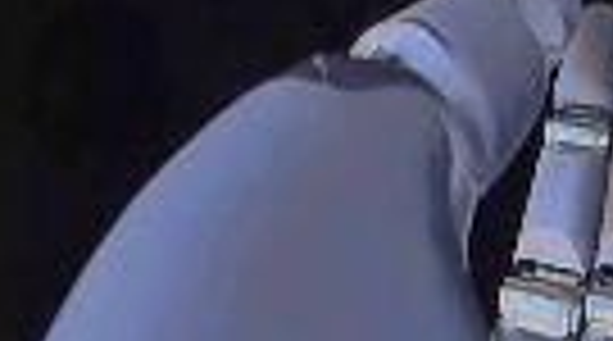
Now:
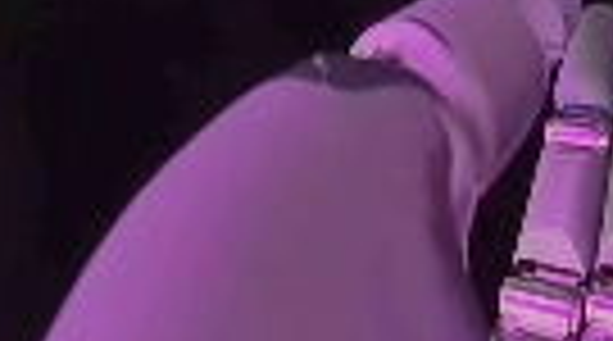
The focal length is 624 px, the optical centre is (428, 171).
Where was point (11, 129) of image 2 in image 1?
[18, 80]
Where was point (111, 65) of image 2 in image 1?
[117, 14]
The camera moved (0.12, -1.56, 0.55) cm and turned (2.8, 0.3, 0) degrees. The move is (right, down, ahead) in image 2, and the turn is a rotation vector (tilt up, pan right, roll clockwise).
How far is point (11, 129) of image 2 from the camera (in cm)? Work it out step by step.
In image 1: (18, 80)
Lens distortion: too large to triangulate
Depth by eye ≈ 64.5 cm
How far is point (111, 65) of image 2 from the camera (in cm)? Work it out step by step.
In image 1: (117, 14)
Lens distortion: too large to triangulate
Depth by eye ≈ 65.3 cm
